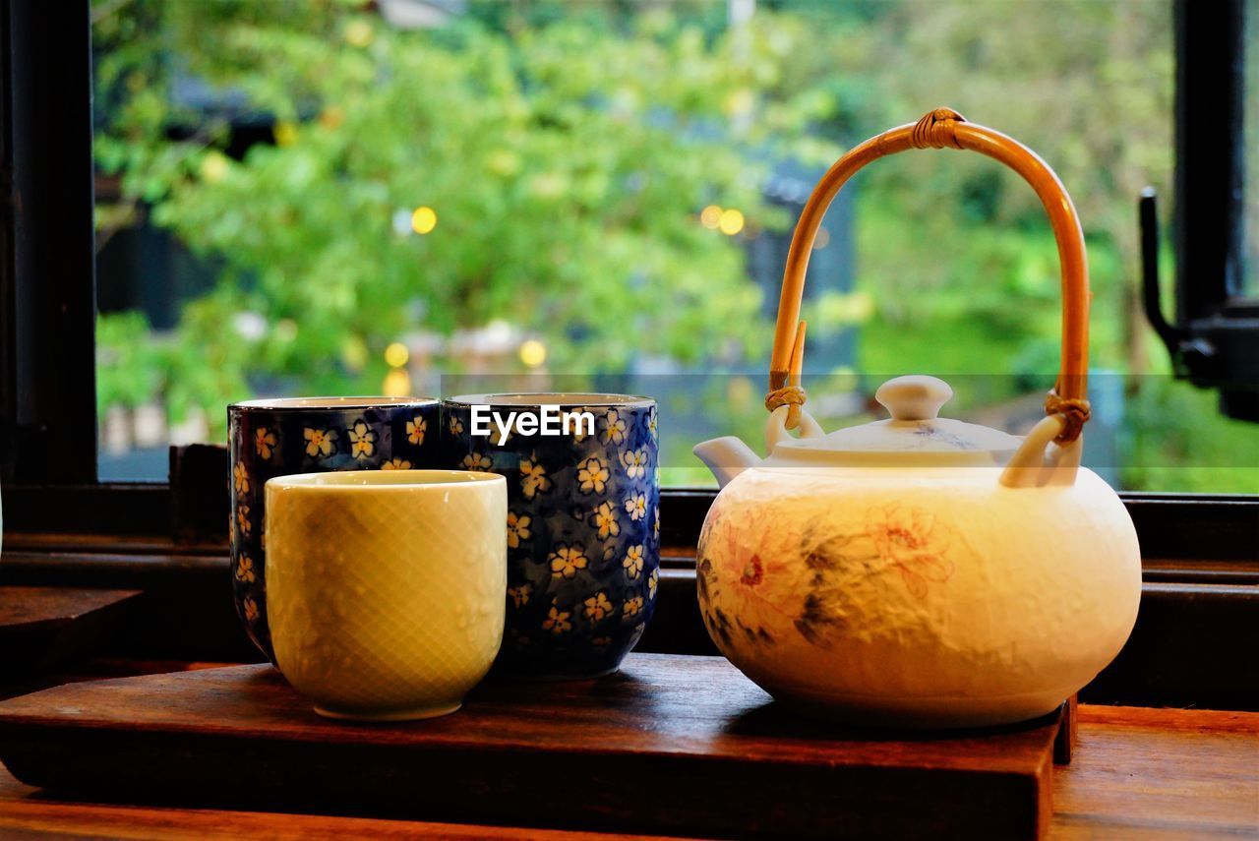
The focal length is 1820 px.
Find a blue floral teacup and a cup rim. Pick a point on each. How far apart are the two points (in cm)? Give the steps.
Blue floral teacup: at (568, 522), depth: about 65.4 cm
Cup rim: at (385, 479), depth: about 62.9 cm
Difference across the image: about 6.5 cm
Depth difference = 65.4 - 62.9 = 2.5 cm
Straight-line distance = sqrt(difference across the image^2 + depth difference^2) = sqrt(6.5^2 + 2.5^2) = 7.0 cm
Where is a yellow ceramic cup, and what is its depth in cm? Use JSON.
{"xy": [387, 588], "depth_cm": 58.5}
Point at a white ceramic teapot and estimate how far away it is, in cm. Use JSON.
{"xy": [922, 526], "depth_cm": 56.0}
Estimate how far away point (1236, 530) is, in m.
0.734
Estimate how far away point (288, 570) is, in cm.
59.3
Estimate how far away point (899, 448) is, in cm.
58.7
